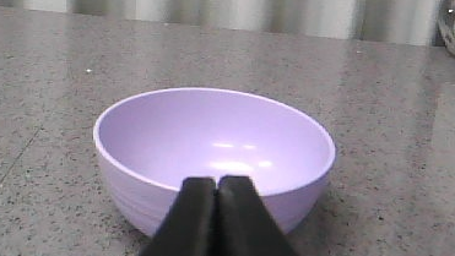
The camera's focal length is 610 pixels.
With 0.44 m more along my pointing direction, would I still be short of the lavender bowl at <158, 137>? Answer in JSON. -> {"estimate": false}
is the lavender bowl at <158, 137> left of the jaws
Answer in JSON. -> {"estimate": true}
